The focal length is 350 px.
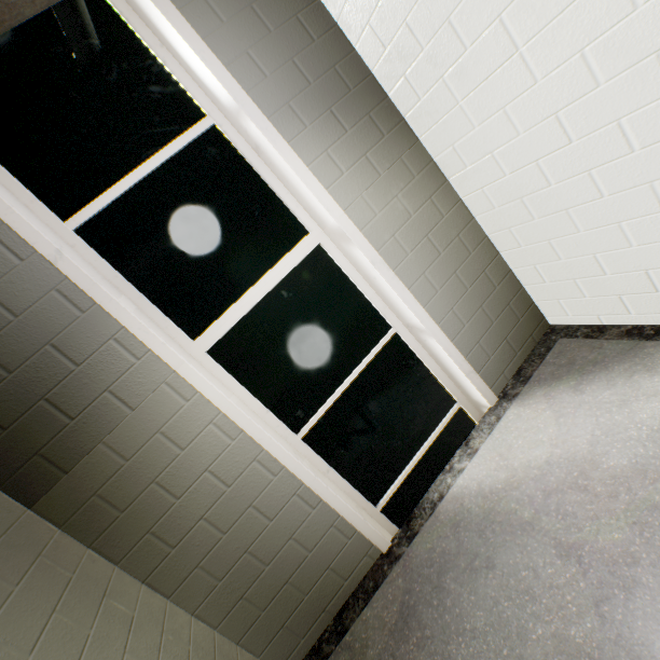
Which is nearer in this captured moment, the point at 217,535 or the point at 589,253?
the point at 217,535

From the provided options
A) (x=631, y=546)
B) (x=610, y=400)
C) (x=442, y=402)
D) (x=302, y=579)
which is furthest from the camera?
(x=442, y=402)

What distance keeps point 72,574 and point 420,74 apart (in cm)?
306

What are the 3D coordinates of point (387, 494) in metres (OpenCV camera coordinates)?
(0.41, 1.18, 2.46)

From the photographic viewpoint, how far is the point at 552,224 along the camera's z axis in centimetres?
208

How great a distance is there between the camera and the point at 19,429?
1.62 metres

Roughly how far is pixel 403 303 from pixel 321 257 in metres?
0.62

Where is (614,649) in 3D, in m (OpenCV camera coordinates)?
(1.03, 1.16, 1.24)

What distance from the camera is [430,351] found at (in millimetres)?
2498

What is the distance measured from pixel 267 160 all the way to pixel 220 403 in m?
1.46

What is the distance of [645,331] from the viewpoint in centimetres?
210

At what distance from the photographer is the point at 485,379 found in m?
2.53

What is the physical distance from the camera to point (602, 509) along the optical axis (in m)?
1.58

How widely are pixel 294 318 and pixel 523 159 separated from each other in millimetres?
1610

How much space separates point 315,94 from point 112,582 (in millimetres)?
2815

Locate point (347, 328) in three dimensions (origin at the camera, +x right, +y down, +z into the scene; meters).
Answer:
(0.12, -0.01, 2.36)

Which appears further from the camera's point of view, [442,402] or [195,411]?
[442,402]

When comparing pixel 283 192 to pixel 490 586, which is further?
pixel 283 192

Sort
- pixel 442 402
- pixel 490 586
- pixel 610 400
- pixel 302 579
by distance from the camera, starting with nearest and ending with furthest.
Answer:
pixel 490 586
pixel 610 400
pixel 302 579
pixel 442 402

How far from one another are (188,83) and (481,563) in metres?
3.08

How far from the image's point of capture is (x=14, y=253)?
5.28ft

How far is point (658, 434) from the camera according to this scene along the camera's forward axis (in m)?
1.65

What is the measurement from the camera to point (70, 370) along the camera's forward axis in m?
1.68
